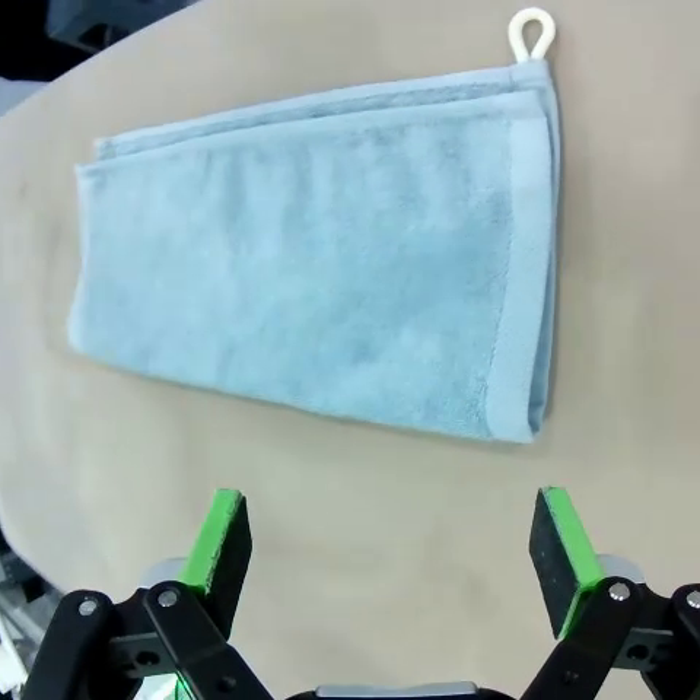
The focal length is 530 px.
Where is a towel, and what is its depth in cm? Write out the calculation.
Location: (328, 315)
Opposite edges: (306, 409), (325, 92)
Apparent span = √((325 − 306)² + (409 − 92)²) = 318 px
Actual span ≈ 17.9 cm
Distance from the camera = focal length × actual span ÷ apparent span = 530 × 17.9 ÷ 318 = 29.8 cm
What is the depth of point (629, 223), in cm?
20.5
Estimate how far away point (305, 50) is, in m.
0.263
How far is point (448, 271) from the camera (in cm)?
24.6
